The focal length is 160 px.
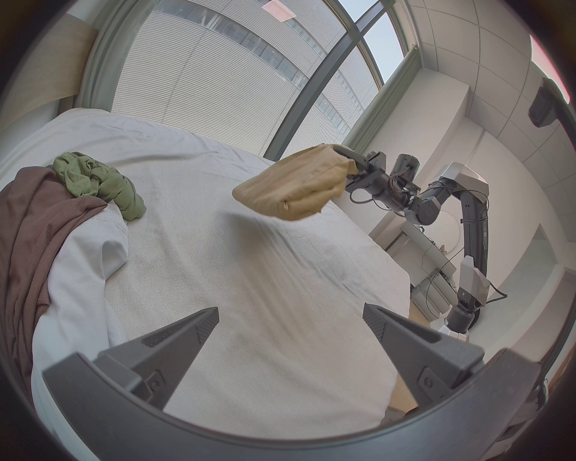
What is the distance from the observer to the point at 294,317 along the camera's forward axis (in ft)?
0.826

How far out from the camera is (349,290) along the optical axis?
0.405m

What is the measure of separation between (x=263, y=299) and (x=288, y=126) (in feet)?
4.884

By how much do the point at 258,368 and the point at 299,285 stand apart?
7.38 inches

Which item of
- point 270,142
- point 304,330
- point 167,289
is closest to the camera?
point 167,289

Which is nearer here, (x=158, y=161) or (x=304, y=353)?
(x=304, y=353)

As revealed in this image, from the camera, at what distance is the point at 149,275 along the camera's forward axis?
0.541 ft

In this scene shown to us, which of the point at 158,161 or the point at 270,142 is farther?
the point at 270,142

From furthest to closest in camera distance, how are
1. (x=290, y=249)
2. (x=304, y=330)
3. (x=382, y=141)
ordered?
(x=382, y=141) → (x=290, y=249) → (x=304, y=330)

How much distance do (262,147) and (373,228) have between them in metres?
1.652

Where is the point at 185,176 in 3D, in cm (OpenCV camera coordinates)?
(-29.5, -15.6, 38.5)

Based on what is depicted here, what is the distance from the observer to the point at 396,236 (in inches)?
84.25

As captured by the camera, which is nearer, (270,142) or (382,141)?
(270,142)

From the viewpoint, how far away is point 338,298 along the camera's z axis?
1.159 feet

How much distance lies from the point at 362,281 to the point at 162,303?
0.527m

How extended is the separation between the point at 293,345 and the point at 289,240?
0.910ft

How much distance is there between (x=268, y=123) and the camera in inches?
48.36

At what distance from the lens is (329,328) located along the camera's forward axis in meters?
0.267

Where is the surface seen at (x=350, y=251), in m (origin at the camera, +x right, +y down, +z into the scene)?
(0.262, 0.083, 0.621)

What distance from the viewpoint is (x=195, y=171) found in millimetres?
438

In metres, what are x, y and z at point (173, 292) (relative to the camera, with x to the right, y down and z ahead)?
(-0.154, 0.082, 0.171)

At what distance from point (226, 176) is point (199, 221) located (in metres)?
0.295

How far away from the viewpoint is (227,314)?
7.66 inches
